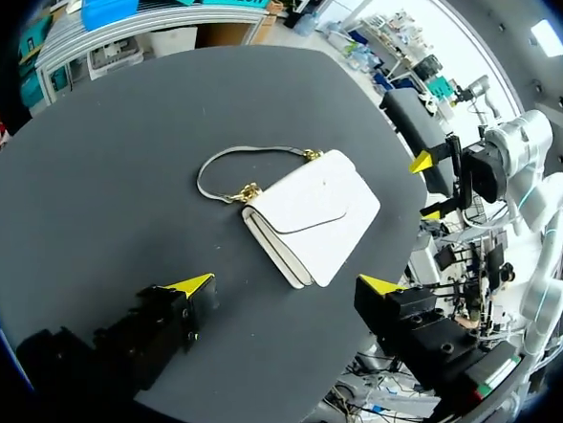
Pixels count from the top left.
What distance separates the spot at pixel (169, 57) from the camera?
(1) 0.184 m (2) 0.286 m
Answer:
2
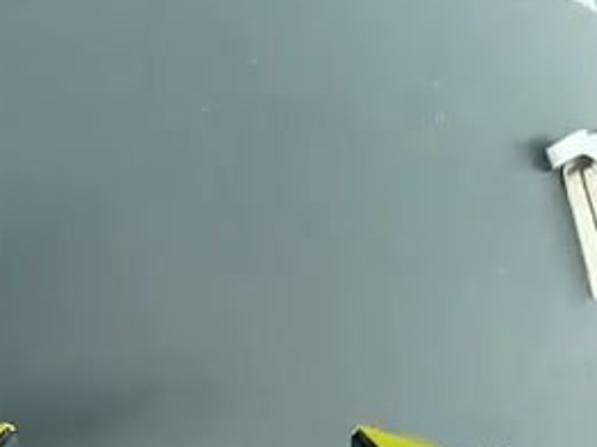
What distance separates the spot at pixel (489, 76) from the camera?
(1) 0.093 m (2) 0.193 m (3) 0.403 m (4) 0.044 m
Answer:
3
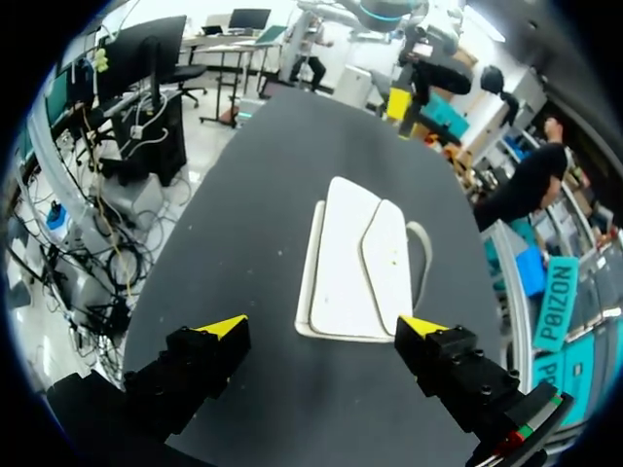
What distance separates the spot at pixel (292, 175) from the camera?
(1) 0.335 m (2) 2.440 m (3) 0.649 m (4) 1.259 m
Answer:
1
